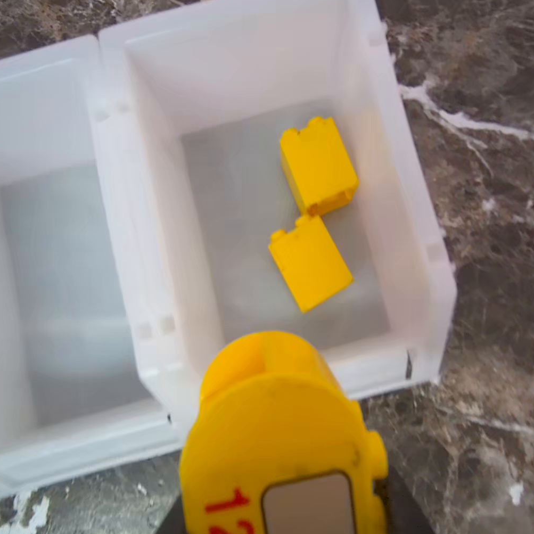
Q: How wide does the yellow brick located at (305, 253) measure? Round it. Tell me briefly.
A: It's about 3 centimeters across.
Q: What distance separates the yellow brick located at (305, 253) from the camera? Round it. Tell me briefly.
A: The camera is 20 centimeters from the yellow brick located at (305, 253).
